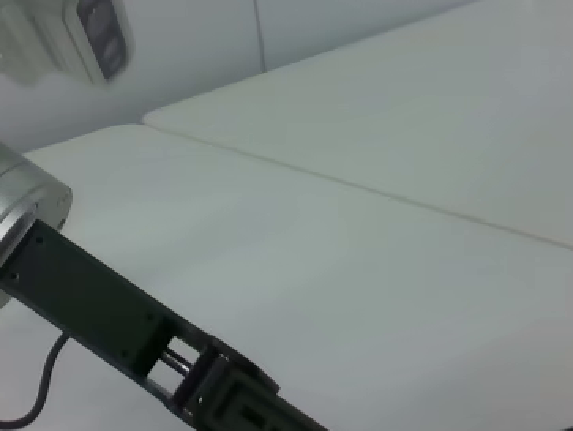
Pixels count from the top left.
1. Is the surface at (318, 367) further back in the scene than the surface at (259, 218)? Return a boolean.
False
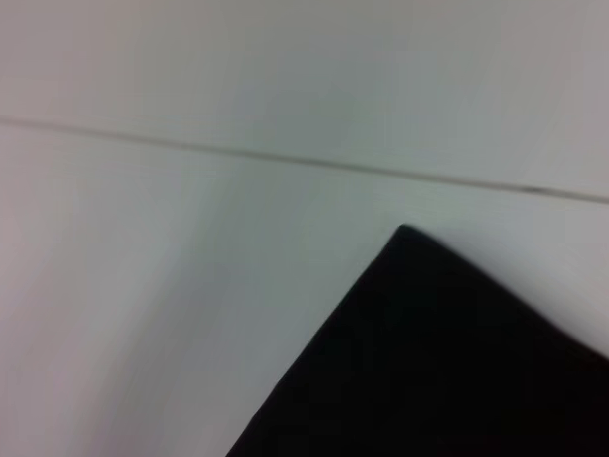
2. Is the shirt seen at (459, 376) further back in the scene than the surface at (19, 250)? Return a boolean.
False
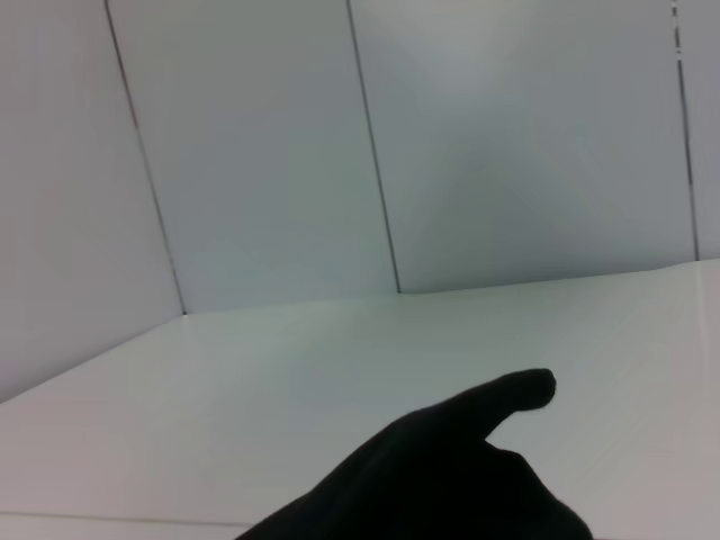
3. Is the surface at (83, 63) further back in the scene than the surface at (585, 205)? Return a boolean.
True
